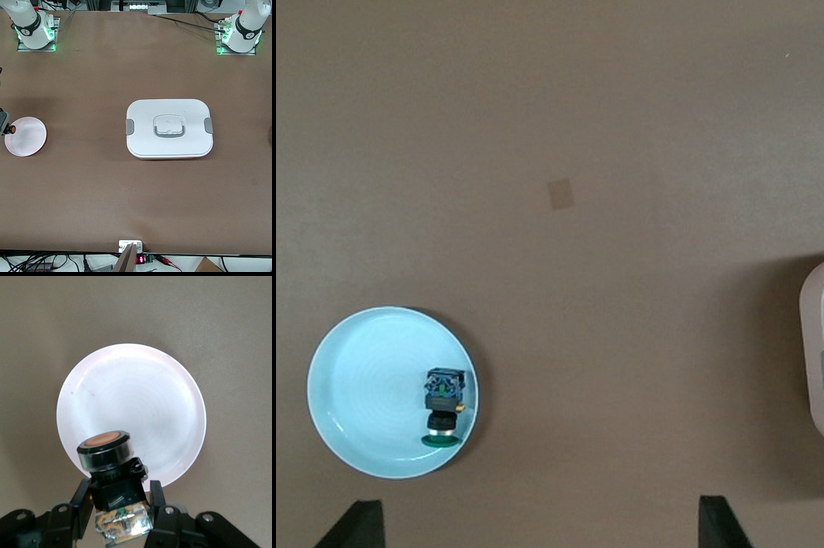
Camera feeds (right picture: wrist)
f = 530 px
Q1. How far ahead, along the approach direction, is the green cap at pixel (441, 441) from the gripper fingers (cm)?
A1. 37.3

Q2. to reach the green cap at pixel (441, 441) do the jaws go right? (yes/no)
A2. No

